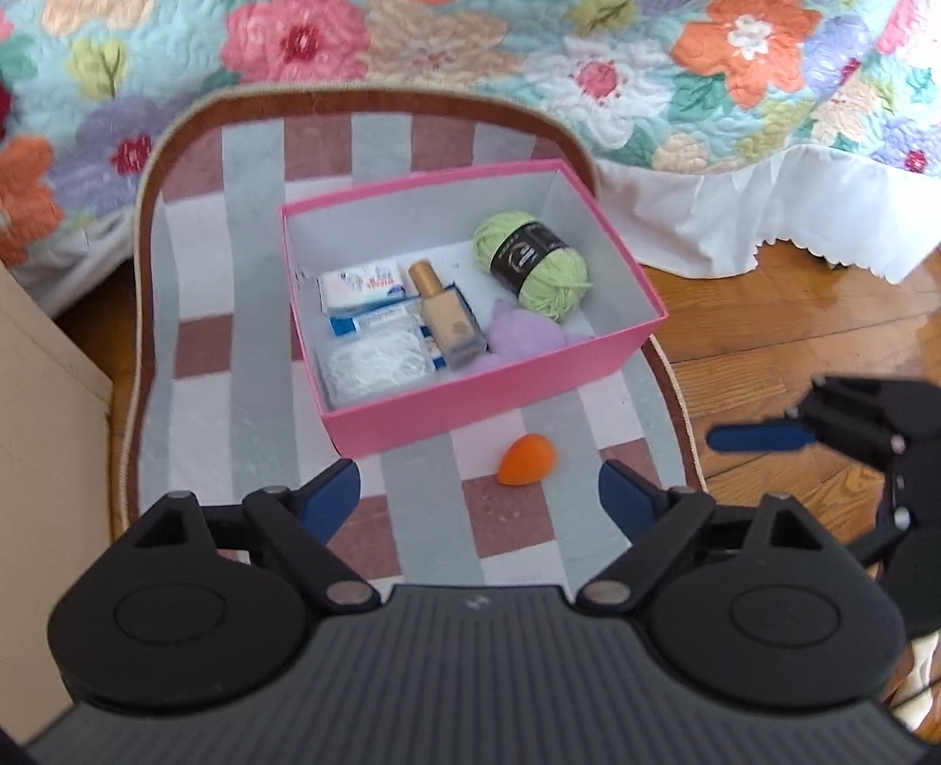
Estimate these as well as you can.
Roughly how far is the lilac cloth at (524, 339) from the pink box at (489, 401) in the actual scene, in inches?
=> 3.0 inches
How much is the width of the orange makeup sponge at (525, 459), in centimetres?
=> 5.5 centimetres
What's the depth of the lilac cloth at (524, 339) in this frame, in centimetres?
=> 39.2 centimetres
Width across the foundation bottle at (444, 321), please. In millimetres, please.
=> 41 millimetres
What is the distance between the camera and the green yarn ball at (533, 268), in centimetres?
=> 39.7 centimetres
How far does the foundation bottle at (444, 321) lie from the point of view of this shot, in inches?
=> 15.1 inches
